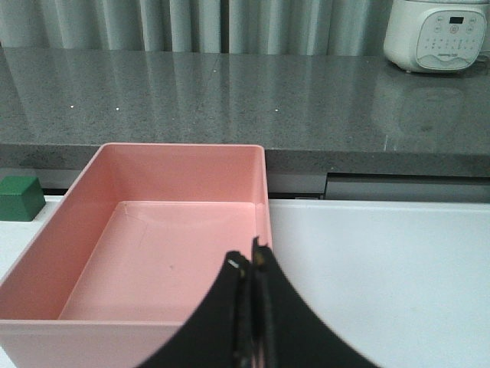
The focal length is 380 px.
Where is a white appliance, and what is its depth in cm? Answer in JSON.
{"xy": [434, 36], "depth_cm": 87.7}
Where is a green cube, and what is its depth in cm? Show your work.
Position in the image: (23, 201)
Edges: (22, 176), (22, 221)
Span in the image = 221 - 176 = 45 px
True span ~ 6.7 cm
Distance = focal length * true span / span in the image = 380 * 6.7 / 45 = 56.6 cm
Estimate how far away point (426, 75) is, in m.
0.947
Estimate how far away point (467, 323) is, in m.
0.421
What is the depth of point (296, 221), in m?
0.572
